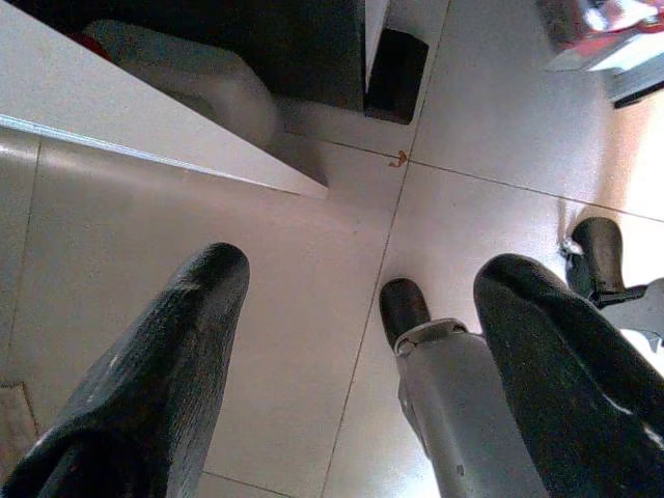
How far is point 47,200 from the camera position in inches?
27.22

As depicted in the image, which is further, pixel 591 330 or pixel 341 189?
pixel 341 189

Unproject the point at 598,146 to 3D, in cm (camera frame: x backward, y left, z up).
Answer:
(-58.9, -36.8, 14.2)

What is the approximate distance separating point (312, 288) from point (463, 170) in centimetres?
28.4

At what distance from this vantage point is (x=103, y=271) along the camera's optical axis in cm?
69.2

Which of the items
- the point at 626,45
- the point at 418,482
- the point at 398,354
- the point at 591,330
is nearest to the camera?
the point at 591,330

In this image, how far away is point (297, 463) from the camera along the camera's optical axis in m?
0.68

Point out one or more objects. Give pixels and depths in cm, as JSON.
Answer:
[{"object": "tiled floor", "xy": [311, 259], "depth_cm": 64.7}]

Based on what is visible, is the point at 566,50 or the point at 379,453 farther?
the point at 379,453

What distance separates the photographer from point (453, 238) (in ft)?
2.05

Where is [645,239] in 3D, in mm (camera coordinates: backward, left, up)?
(-600, -443, 13)

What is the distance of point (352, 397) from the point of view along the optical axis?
660mm

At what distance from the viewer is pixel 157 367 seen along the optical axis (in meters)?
0.06

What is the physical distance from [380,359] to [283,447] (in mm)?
215

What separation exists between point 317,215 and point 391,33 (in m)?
0.27

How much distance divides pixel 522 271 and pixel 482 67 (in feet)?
1.93

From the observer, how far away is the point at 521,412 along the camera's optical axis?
0.08 meters

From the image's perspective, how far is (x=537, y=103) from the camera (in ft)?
1.93
